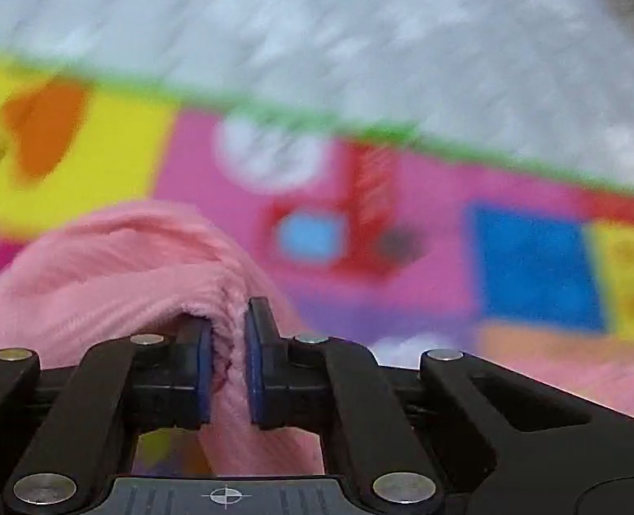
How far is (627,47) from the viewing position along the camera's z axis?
68.2 cm

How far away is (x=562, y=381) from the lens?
0.298 metres

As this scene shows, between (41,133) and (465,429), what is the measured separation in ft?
1.079

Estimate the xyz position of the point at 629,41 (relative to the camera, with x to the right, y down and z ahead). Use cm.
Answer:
(42.8, -26.6, 70.0)

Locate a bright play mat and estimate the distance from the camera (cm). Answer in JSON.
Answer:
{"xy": [75, 147], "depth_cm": 33.6}

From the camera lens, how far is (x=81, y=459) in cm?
6.7

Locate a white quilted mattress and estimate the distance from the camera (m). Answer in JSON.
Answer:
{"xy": [303, 17], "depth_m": 0.541}

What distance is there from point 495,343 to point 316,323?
9.5 cm

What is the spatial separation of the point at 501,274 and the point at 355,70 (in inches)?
9.20

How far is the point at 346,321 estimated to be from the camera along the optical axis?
307 mm

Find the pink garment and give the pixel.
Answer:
(132, 270)

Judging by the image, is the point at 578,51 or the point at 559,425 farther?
the point at 578,51

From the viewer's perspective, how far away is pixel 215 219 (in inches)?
13.01

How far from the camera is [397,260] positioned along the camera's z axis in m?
0.337

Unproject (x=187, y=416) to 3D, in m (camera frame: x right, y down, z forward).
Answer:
(-0.021, 0.027, 0.099)

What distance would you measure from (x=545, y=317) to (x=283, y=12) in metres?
0.376

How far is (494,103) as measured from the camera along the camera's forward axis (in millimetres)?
501

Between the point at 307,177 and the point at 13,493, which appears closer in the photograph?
the point at 13,493

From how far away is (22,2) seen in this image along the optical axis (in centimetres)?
46.9

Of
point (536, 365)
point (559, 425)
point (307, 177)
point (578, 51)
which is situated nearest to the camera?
point (559, 425)
